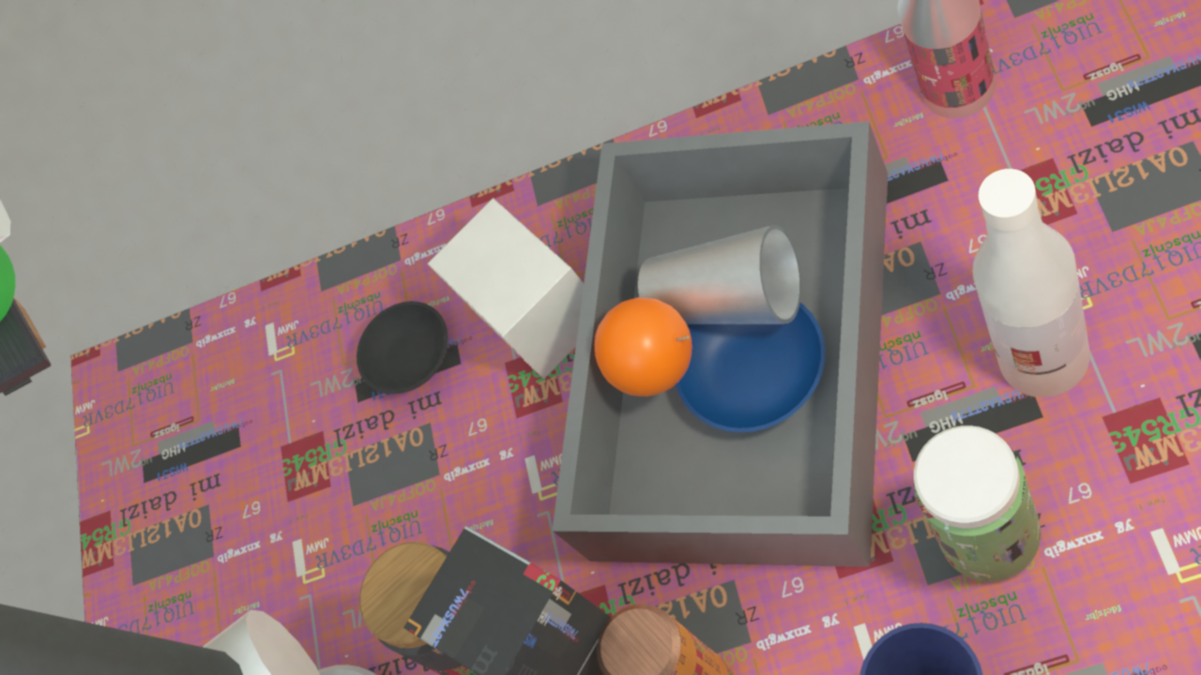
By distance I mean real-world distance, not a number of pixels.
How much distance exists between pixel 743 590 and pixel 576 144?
141.2 centimetres

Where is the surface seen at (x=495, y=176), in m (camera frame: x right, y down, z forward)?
(-0.164, -0.252, 2.400)

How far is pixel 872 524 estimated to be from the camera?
1.035 metres

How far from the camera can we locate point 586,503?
3.479 ft

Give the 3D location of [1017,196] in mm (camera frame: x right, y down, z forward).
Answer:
(229, -77, 842)

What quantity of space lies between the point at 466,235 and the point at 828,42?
1.279 meters

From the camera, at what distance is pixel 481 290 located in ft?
3.679

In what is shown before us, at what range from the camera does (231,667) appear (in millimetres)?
910

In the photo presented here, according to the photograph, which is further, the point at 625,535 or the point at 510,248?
the point at 510,248

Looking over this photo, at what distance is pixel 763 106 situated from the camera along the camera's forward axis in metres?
1.201

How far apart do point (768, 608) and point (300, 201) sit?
164.9 cm

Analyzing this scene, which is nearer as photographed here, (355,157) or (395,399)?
(395,399)

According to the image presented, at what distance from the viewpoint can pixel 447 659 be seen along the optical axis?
1014 millimetres

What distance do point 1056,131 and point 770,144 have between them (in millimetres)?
207

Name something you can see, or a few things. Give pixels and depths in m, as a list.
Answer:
- bottle (1029,291): 0.900 m
- jar (977,502): 0.886 m

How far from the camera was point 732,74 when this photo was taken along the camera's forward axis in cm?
232.6

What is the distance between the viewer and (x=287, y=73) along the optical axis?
2.642 m

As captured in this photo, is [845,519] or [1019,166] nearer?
[845,519]
